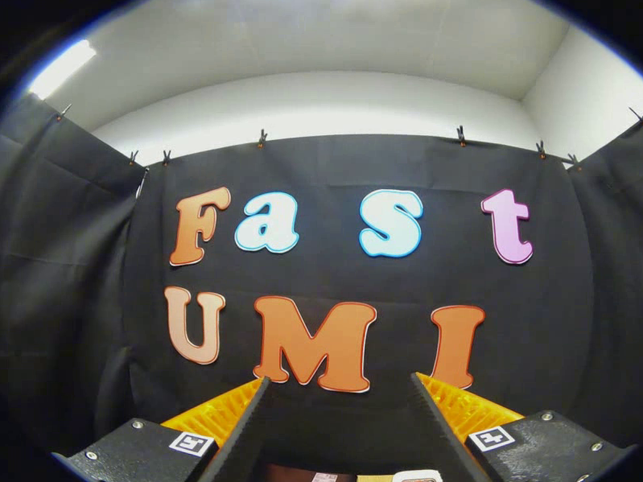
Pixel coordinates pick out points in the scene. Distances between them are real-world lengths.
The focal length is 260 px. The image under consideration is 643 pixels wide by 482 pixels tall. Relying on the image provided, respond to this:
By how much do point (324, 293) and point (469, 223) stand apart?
0.503 m

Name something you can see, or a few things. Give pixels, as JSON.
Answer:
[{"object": "black cloth wall", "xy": [56, 292]}]

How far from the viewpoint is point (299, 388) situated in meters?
0.645

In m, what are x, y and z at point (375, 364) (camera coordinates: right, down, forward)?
(0.143, 0.377, 0.625)

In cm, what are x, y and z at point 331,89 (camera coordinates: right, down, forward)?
(4.5, -109.5, 139.2)

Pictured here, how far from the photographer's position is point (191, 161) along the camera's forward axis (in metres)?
1.114

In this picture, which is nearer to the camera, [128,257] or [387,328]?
[387,328]

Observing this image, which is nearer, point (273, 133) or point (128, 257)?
point (128, 257)

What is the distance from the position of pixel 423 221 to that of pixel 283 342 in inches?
22.82

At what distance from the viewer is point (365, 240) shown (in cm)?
76.0

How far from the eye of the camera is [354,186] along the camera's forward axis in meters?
0.847

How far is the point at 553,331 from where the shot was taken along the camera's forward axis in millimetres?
522

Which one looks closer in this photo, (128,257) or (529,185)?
(529,185)

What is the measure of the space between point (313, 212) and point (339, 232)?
0.117 metres

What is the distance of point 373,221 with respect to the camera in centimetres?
77.9

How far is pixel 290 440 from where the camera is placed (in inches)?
22.93

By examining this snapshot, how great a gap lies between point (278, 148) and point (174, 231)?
1.859ft

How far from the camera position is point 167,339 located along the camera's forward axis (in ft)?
2.650
